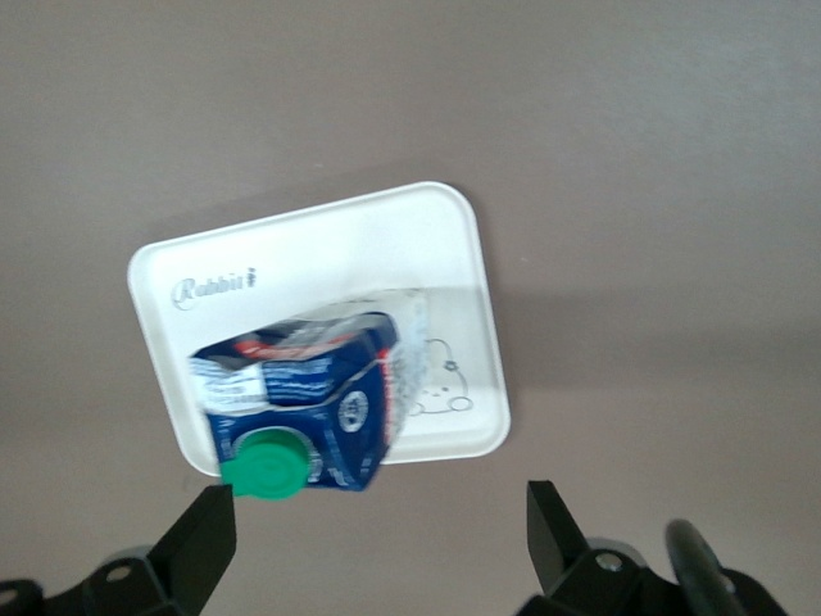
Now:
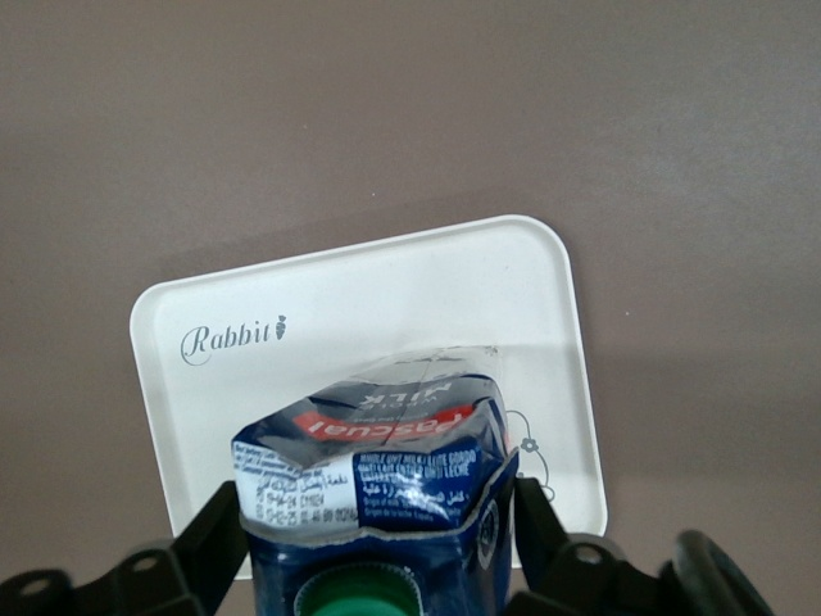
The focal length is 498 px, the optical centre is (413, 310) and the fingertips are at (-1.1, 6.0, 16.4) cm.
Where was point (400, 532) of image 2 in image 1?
[288, 406]
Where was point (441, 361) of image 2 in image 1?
[361, 302]
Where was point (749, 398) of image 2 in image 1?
[619, 325]
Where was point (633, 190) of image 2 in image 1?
[526, 158]
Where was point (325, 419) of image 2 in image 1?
[261, 345]
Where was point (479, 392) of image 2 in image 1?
[367, 324]
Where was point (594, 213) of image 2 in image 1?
[497, 178]
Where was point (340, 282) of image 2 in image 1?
[296, 240]
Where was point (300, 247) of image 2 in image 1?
[263, 210]
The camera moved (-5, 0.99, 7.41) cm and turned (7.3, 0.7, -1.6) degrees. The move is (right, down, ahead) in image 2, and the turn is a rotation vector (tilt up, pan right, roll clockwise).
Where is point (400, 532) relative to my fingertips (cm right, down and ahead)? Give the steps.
In image 1: (288, 406)
Lens distortion: small
Corrected for the turn = (288, 406) rotated by (-7.3, -0.7, 1.6) degrees = (274, 470)
Disparity in x = 274 - 400 = -126 px
Pixels from centre = 274 - 413 = -139 px
Depth = (focal length × move right - pixels from centre × move ahead) / disparity = (498 × (-5) - (-139) × 7.41) / (-126) = (-2490 - (-1029.99)) / (-126) = -1460.01 / (-126) = 11.6 cm
Right of the camera = (x - centre x) × depth / focal length = (400 - 413) × 11.6 / 498 = -0.3 cm
Down from the camera = (y - centre y) × depth / focal length = (532 - 310) × 11.6 / 498 = 5.2 cm
Offset = (right, down, depth) - fingertips = (-0.3, 5.2, 11.6) - (-1.1, 6.0, 16.4) = (0.8, -0.8, -4.8) cm
If I closed now, would that point be between the fingertips? maybe
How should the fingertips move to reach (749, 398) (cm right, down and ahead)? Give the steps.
In image 1: (619, 325)
Lens distortion: small
Corrected for the turn = (619, 325) rotated by (-7.3, -0.7, 1.6) degrees = (613, 395)
Disparity in x = 613 - 749 = -136 px
Pixels from centre = 613 - 413 = 200 px
Depth = (focal length × move right - pixels from centre × move ahead) / disparity = (498 × (-5) - 200 × 7.41) / (-136) = (-2490 - 1482) / (-136) = -3972 / (-136) = 29.2 cm
Right of the camera ≈ 20.0 cm
Down from the camera ≈ 5.3 cm
Offset = (right, down, depth) - fingertips = (20.0, 5.3, 29.2) - (-1.1, 6.0, 16.4) = (21.1, -0.7, 12.8) cm
If I closed now, would that point be between the fingertips? no
